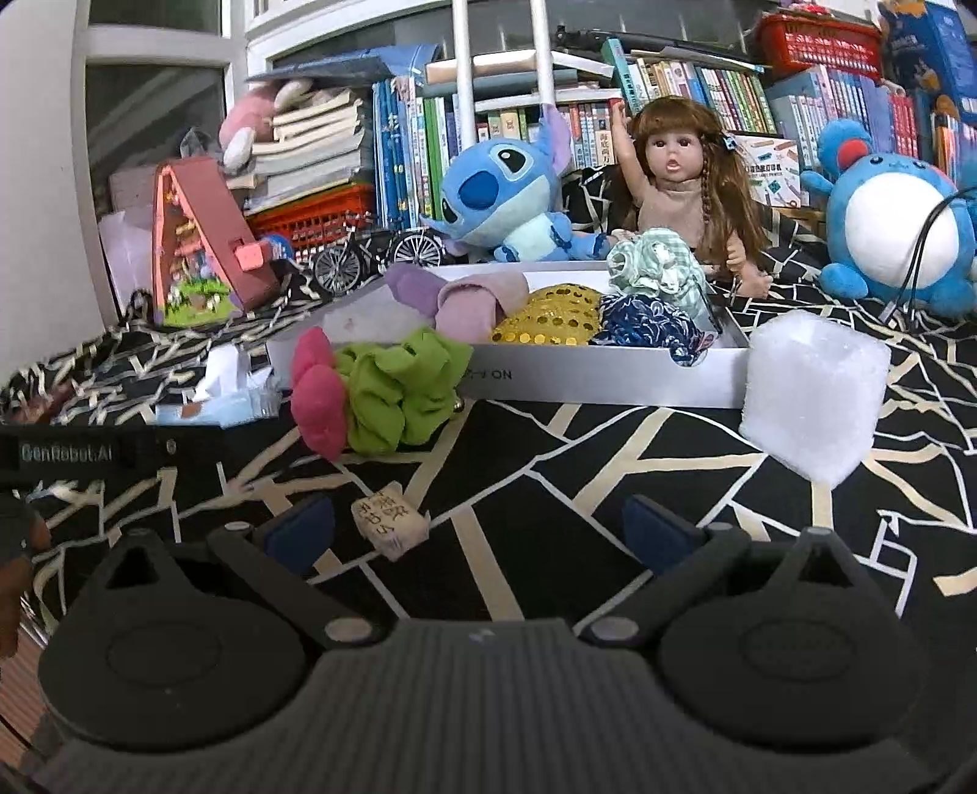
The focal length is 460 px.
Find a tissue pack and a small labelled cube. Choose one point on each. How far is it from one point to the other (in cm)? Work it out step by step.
Tissue pack: pixel (228, 401), depth ≈ 26.6 cm
Small labelled cube: pixel (388, 529), depth ≈ 15.8 cm
Difference across the image ≈ 14.0 cm
Depth difference = 26.6 − 15.8 = 10.8 cm
Total distance = √(difference across the image² + depth difference²) = √(14.0² + 10.8²) = 17.7 cm
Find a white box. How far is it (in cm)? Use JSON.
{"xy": [611, 378], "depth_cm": 23.2}
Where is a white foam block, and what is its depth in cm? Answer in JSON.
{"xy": [813, 396], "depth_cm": 15.4}
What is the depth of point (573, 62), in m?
0.497
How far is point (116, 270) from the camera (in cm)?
54.8
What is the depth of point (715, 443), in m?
0.196
